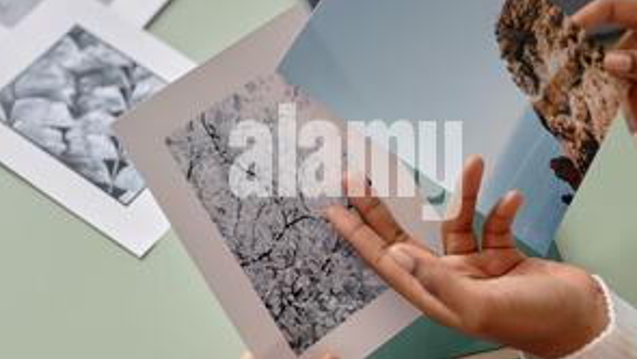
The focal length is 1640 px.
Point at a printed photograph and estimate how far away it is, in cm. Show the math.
Position in the image: (275, 221)
Endpoints: (212, 107), (333, 329)
Span in the image = √((333 − 212)² + (329 − 107)²) = 253 px
Real span ≈ 14.4 cm
Depth = focal length × real span / span in the image = 1640 × 14.4 / 253 = 93.3 cm
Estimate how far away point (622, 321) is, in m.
0.930
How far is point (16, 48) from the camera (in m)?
1.051
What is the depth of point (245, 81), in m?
0.924
